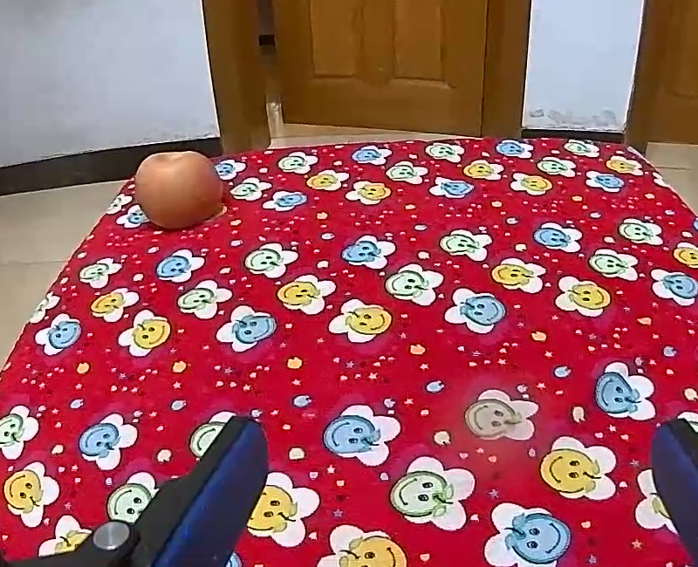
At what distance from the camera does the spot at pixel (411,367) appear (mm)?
297mm.
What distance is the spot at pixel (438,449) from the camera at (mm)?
250mm.
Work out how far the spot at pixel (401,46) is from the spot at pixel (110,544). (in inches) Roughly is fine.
73in.
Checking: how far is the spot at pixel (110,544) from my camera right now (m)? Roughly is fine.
0.07m.
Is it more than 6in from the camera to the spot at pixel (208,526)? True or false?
False.
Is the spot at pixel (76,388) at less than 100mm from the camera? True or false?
False.
